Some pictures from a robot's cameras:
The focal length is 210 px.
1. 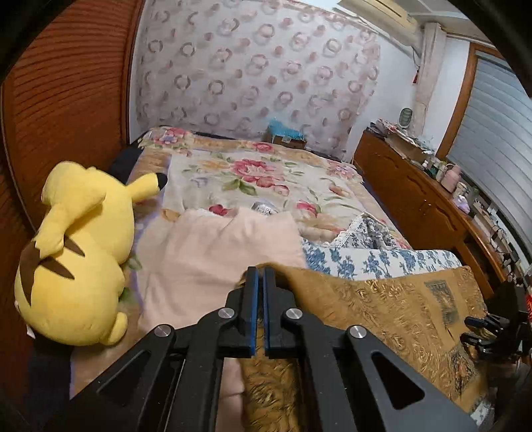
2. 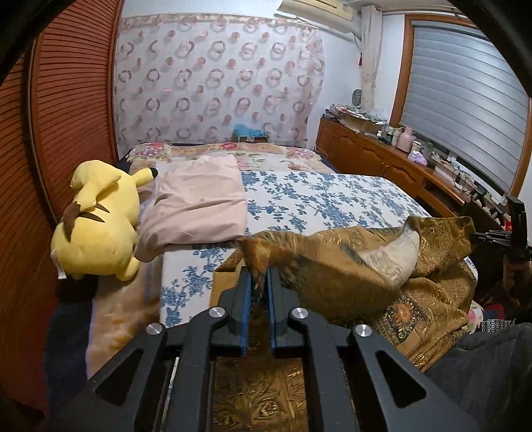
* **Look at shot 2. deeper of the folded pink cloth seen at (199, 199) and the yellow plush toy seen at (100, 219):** the yellow plush toy
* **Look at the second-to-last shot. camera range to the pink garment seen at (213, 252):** 199 mm
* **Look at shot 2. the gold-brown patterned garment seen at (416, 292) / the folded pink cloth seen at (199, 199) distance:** 364 mm
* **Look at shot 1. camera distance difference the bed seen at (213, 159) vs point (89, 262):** 692 mm
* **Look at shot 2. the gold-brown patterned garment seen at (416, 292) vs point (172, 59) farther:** point (172, 59)
